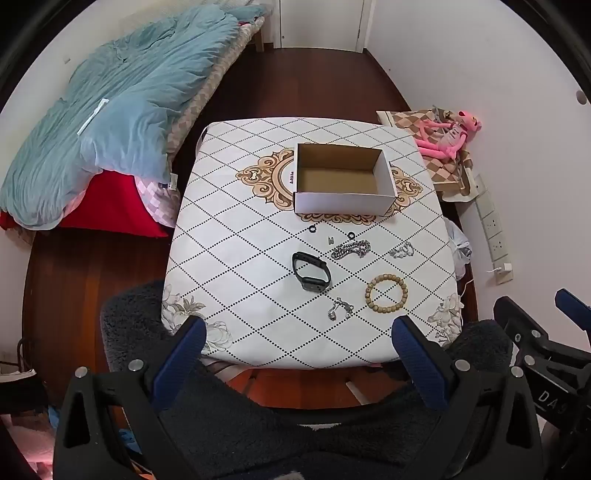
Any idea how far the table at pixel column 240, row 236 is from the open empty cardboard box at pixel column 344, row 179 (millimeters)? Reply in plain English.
Going straight from the table at pixel column 240, row 236 to the open empty cardboard box at pixel column 344, row 179 covers 244 mm.
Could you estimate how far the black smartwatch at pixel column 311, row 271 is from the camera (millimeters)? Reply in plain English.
Looking through the camera, the black smartwatch at pixel column 311, row 271 is about 391 mm away.
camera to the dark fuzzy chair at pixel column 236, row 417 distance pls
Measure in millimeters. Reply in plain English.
The distance from the camera to the dark fuzzy chair at pixel column 236, row 417 is 262 mm.
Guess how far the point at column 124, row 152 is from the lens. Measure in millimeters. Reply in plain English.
Seen from the camera, the point at column 124, row 152 lies at a depth of 378 mm.
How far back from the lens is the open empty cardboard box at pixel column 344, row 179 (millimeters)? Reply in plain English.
The distance between the lens and the open empty cardboard box at pixel column 344, row 179 is 458 mm.
